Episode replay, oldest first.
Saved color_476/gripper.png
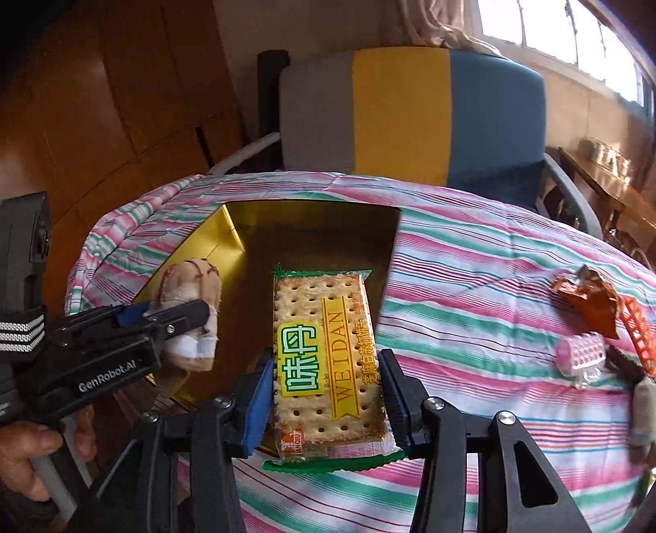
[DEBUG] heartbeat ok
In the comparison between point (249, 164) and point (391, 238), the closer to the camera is point (391, 238).
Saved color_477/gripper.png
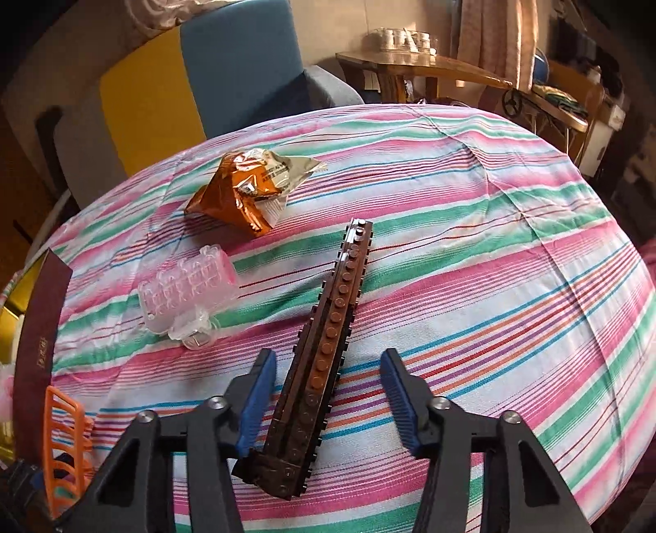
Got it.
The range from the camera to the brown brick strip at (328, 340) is 11.4 cm.
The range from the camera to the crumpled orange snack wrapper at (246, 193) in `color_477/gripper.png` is 15.0 cm.
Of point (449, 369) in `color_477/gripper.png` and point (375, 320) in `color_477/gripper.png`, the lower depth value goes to point (449, 369) in `color_477/gripper.png`.
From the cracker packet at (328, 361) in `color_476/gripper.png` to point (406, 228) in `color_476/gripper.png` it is 27.5 cm.
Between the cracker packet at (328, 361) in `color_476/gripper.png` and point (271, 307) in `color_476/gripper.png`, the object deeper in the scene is point (271, 307) in `color_476/gripper.png`.
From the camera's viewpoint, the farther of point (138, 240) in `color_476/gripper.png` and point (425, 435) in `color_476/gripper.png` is point (138, 240) in `color_476/gripper.png`.
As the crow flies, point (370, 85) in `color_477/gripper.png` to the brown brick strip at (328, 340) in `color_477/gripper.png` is 119.2 cm.
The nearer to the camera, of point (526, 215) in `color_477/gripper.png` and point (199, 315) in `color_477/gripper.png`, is point (199, 315) in `color_477/gripper.png`.
